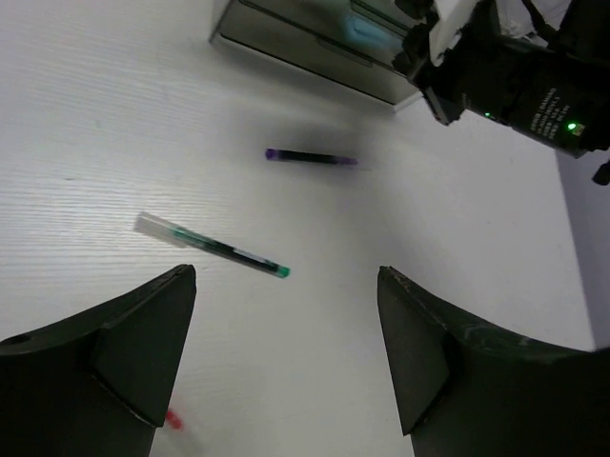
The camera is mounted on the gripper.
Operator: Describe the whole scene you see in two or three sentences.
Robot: A pale tabletop holds a few pen-like objects, one with a green end, one dark with a purple end, and a blurry one with a red part near the bottom. A grey box or tray sits at the top, with part of a black robot arm or similar device to its right. Two dark gripper fingers reach in from the bottom of the view.
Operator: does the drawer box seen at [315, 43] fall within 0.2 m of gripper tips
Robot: no
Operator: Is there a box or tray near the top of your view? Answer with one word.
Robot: Yes
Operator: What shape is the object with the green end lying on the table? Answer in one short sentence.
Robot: It is long, thin and straight, like a stick.
